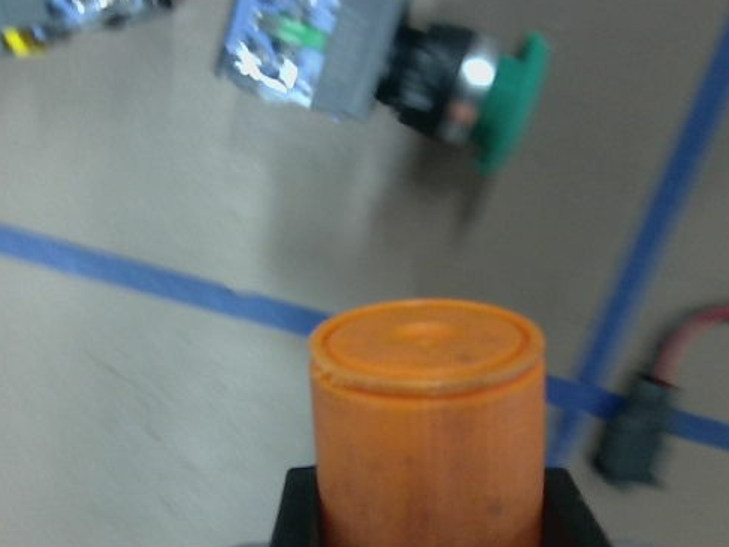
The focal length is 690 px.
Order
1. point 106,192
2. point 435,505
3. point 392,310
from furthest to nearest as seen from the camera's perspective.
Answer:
point 106,192
point 392,310
point 435,505

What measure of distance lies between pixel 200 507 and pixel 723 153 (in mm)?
207

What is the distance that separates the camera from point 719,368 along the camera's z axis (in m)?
0.229

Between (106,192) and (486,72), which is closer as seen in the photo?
(486,72)

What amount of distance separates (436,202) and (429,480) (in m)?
0.105

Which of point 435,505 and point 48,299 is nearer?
point 435,505

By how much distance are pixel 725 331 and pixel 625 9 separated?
0.108 meters

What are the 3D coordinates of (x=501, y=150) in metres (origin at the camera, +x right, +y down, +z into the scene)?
(0.035, -0.032, 0.178)

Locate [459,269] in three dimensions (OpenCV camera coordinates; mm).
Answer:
(30, -1, 218)

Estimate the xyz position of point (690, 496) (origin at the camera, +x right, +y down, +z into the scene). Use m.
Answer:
(0.116, 0.079, 0.246)

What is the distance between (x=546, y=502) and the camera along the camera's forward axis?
14.0cm

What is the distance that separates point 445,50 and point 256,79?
4.8 cm

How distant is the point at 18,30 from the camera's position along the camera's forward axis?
168 mm

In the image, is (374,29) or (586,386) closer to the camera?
(374,29)

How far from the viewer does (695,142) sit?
0.672 feet

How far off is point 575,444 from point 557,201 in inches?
3.39

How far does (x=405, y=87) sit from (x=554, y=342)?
0.101 m

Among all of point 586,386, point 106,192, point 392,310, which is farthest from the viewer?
point 586,386

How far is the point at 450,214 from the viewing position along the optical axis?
212 millimetres

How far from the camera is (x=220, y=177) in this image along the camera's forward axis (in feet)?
0.683

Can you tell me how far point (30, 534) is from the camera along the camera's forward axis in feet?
0.820

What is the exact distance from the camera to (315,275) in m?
0.219

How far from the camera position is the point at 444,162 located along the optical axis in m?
0.207
